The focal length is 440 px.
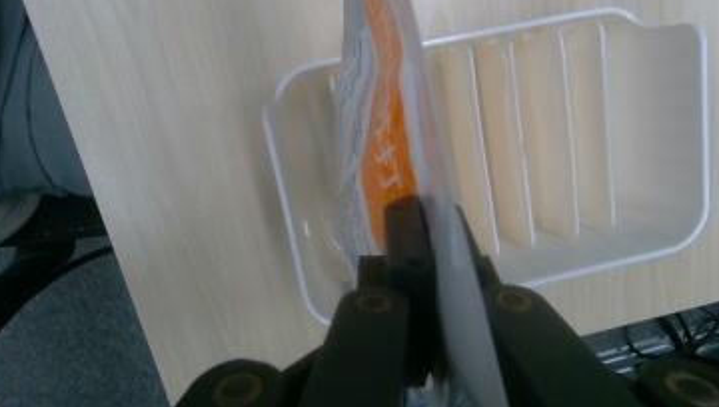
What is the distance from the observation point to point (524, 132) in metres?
0.265

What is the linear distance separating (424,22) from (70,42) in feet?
0.751

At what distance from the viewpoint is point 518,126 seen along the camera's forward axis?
0.851ft

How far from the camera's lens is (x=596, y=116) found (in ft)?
0.830

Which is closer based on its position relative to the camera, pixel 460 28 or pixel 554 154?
pixel 554 154

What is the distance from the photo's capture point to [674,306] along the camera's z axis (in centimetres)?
36.5

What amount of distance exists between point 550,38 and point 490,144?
0.071m

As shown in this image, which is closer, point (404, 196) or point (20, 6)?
point (404, 196)

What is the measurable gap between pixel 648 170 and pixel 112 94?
0.347m

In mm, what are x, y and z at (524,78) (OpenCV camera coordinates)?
(101, -76, 260)

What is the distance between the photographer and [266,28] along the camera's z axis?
0.288 metres

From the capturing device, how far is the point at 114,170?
0.988 feet

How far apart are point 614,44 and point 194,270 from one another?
31.9 cm

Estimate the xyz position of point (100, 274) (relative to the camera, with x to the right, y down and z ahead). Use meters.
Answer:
(-0.541, 0.149, 0.931)

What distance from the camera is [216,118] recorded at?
29.9cm

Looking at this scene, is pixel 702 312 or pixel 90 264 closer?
pixel 90 264

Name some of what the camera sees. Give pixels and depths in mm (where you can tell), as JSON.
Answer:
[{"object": "pouch", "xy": [380, 150]}, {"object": "tray", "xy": [604, 112], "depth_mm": 251}]

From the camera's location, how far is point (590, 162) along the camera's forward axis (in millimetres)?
260
